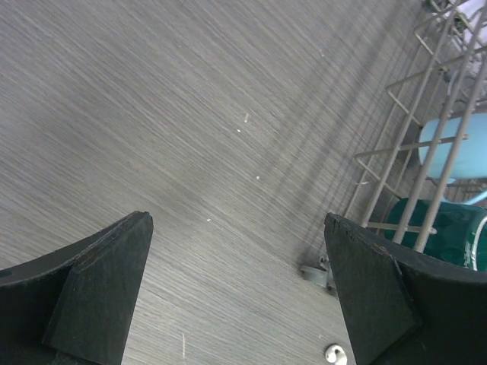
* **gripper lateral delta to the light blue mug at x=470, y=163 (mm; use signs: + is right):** +267
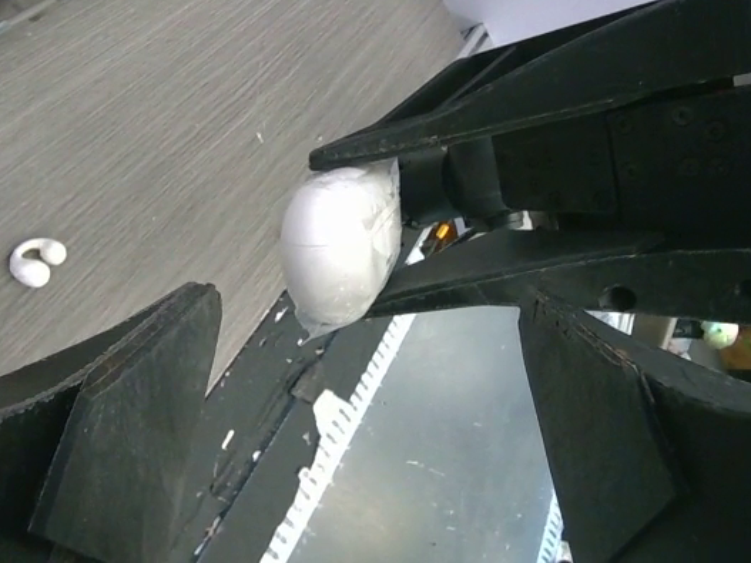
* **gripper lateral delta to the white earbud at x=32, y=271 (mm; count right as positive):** -179
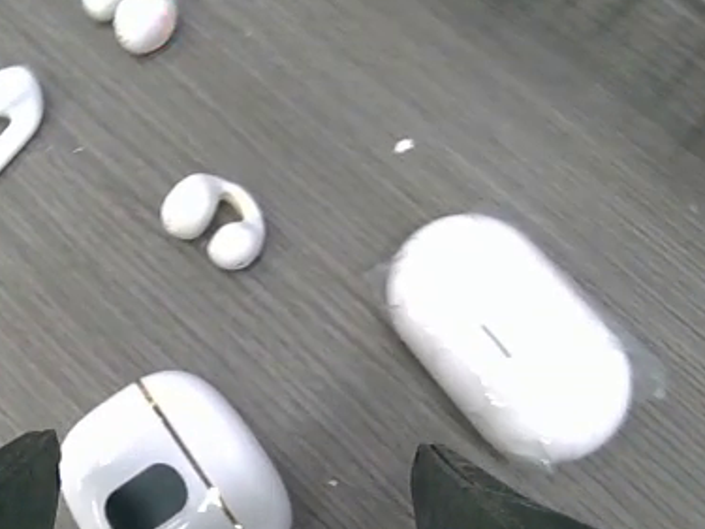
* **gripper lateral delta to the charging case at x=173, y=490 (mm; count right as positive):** -13
